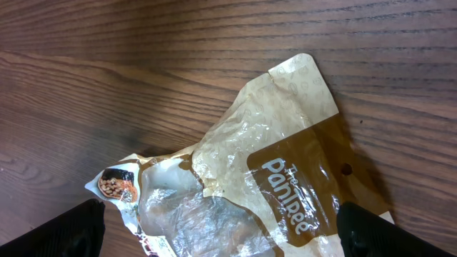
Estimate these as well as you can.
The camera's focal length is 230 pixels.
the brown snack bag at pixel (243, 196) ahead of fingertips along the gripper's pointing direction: 5.2 cm.
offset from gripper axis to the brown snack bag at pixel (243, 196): Right by 1.2 cm and down by 3.7 cm.
